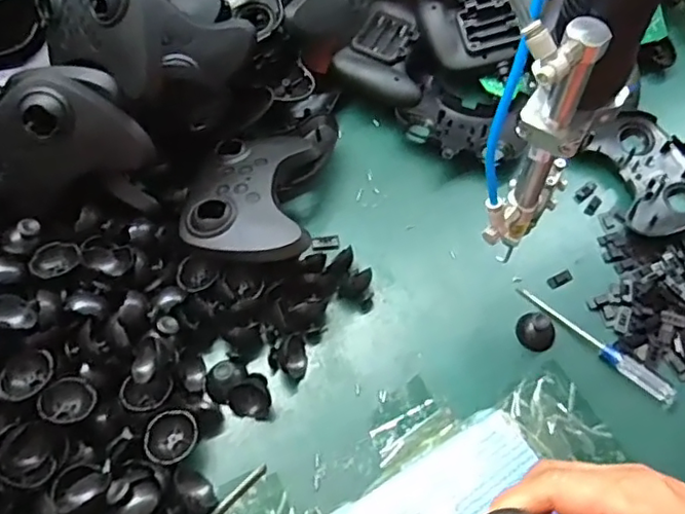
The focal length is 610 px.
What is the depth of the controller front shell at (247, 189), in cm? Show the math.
Edges: (182, 240), (333, 122)
Real span parallel to the image plane ≈ 14.2 cm
Span in the image = √((333 − 182)² + (240 − 122)²) = 192 px
Distance = focal length × real span ÷ span in the image = 610 × 14.2 ÷ 192 = 45.1 cm
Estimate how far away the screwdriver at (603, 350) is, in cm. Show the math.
Edges: (517, 287), (674, 399)
Real span parallel to the image plane ≈ 13.0 cm
Span in the image = √((674 − 517)² + (399 − 287)²) = 193 px
Distance = focal length × real span ÷ span in the image = 610 × 13.0 ÷ 193 = 41.1 cm
